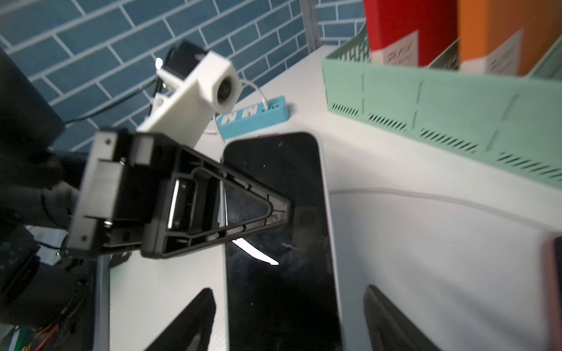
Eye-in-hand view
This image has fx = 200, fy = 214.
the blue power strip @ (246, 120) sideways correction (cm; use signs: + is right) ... -7.7
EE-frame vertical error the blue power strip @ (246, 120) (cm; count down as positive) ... -0.7
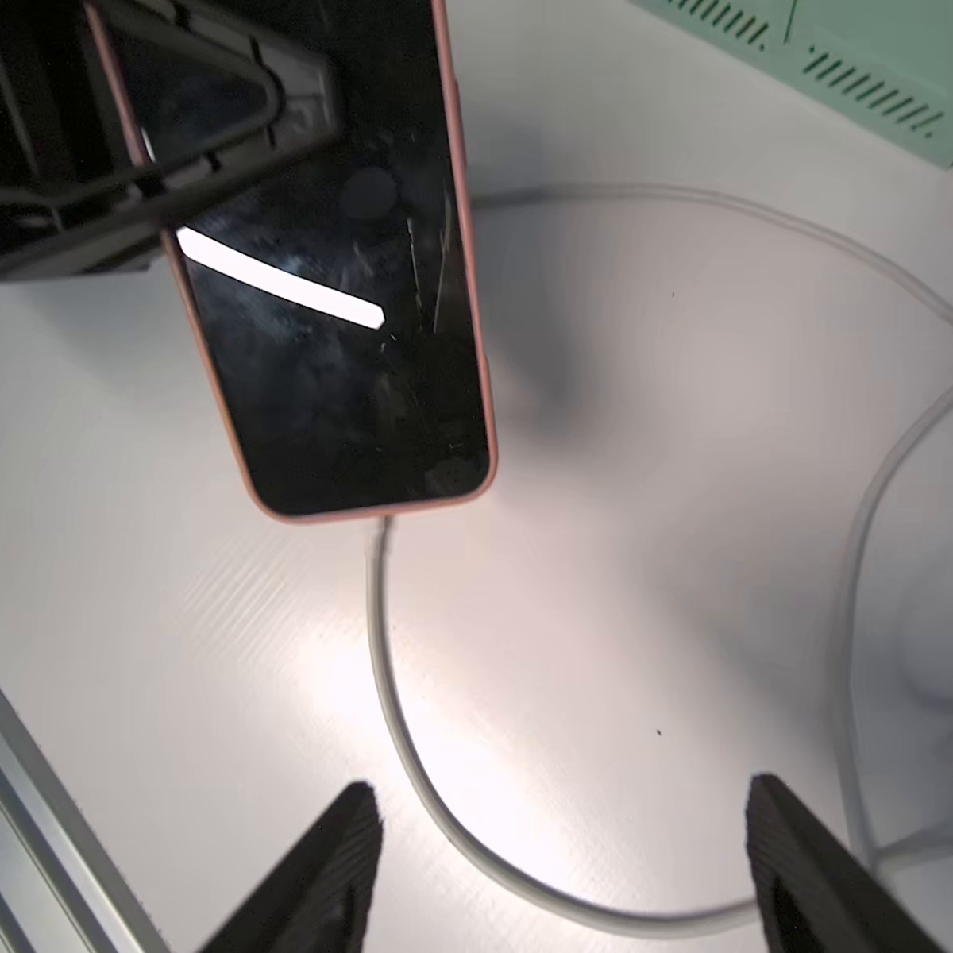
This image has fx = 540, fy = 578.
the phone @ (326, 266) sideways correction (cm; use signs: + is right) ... -5.1
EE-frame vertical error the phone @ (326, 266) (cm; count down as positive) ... -7.5
